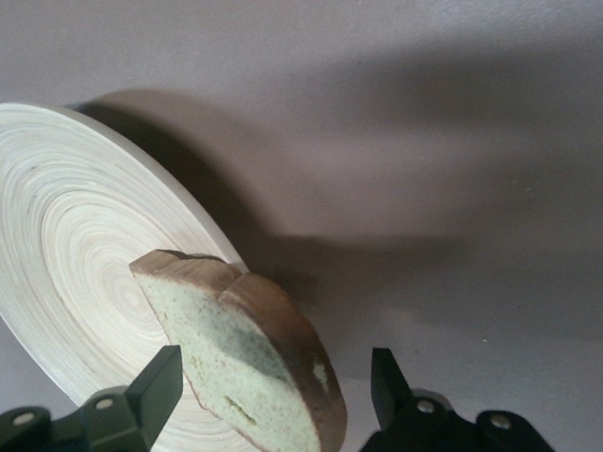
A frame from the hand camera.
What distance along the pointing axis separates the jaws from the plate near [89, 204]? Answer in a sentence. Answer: The approach-axis offset between the TCP and the plate near [89, 204] is 9.5 cm.
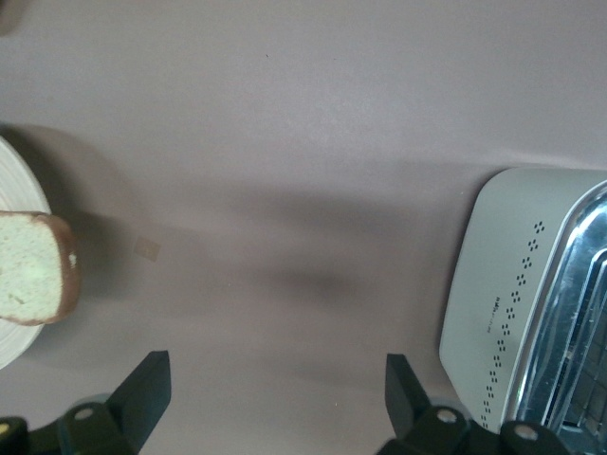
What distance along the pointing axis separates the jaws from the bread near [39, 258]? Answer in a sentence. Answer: The approach-axis offset between the TCP and the bread near [39, 258] is 23.5 cm.
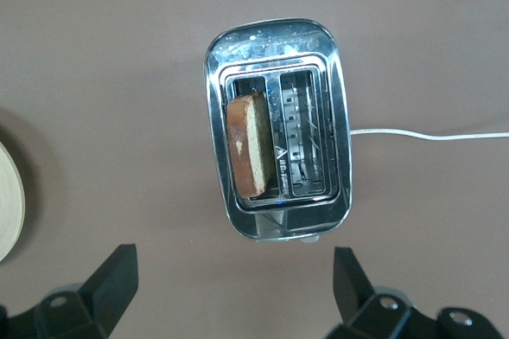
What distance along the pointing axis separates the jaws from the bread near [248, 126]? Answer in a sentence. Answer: The approach-axis offset between the TCP and the bread near [248, 126] is 17.6 cm.
